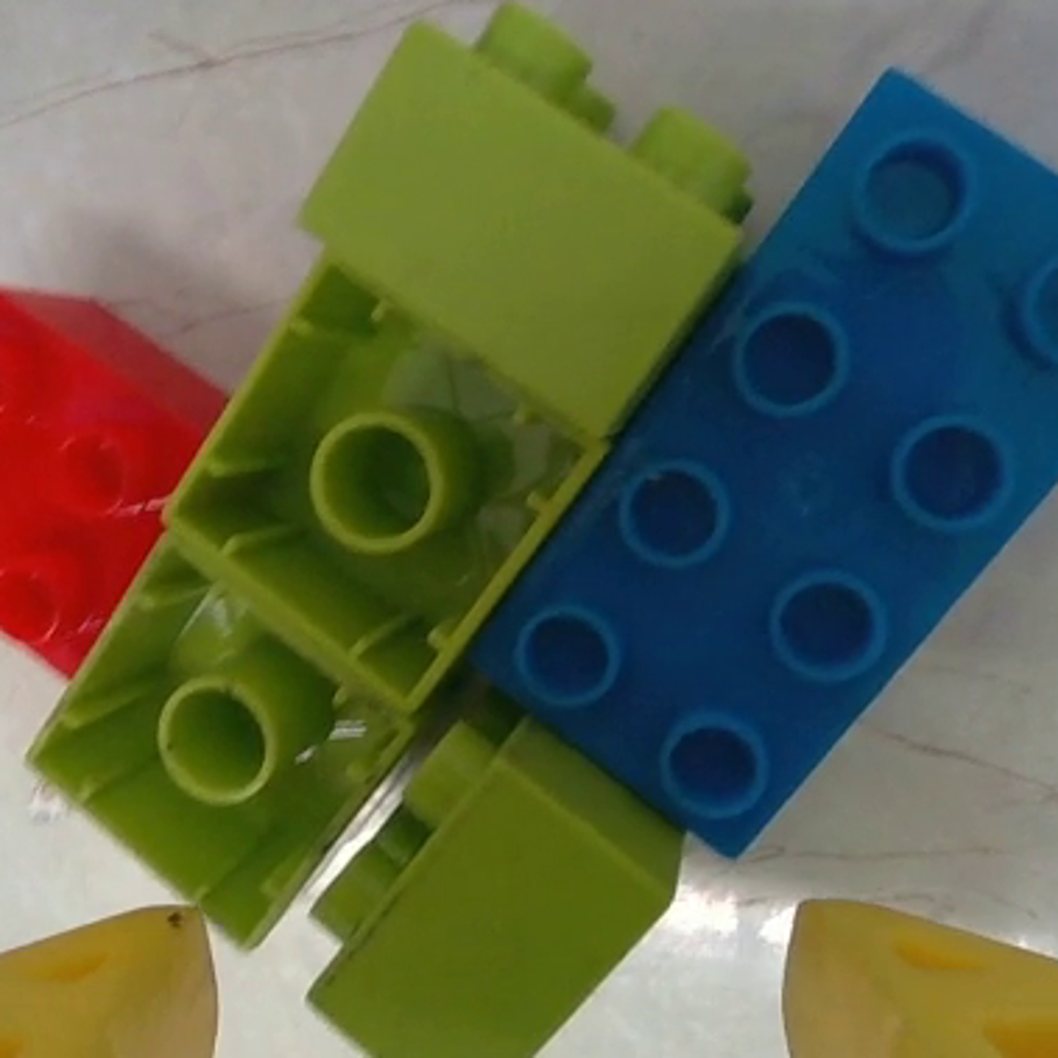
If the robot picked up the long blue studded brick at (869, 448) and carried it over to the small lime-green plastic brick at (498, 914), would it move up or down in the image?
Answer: down
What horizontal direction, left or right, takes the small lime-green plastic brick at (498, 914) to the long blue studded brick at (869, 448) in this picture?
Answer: right
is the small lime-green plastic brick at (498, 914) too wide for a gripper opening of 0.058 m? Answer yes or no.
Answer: no
